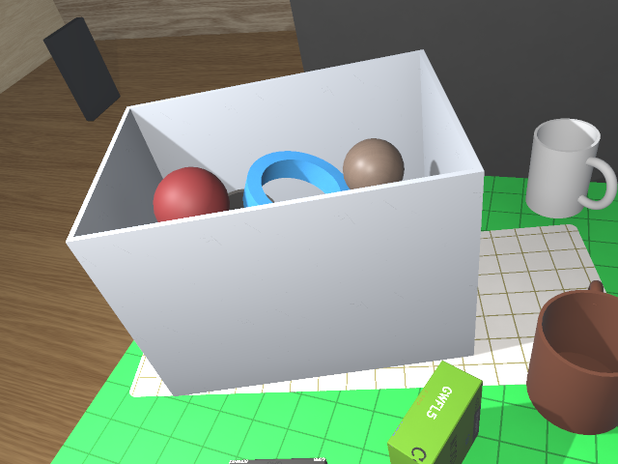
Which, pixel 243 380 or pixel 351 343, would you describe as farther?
pixel 243 380

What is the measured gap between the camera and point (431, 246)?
0.39 meters

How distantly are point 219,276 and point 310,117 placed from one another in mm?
213

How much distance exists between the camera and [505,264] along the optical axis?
1.854 ft

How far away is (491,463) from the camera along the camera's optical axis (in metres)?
0.42

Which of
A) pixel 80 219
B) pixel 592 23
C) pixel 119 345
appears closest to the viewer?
pixel 80 219

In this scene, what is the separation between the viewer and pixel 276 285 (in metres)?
0.41

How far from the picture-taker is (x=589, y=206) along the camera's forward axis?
57.3 centimetres

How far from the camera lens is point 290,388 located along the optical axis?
19.77 inches

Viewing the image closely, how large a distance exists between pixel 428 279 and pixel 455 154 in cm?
10.2

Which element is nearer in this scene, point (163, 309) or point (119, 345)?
point (163, 309)

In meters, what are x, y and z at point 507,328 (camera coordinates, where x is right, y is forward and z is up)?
(0.196, 0.506, -0.095)

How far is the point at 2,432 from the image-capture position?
1324 mm

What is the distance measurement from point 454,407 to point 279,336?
0.532ft

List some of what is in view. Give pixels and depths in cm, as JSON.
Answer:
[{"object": "ball", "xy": [189, 194], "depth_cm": 42.7}, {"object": "mug", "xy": [566, 169], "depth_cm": 55.4}]

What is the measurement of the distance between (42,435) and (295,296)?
118.9cm

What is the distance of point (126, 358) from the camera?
1.861 ft

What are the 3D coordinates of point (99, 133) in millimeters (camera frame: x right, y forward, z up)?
(-997, 2448, 468)
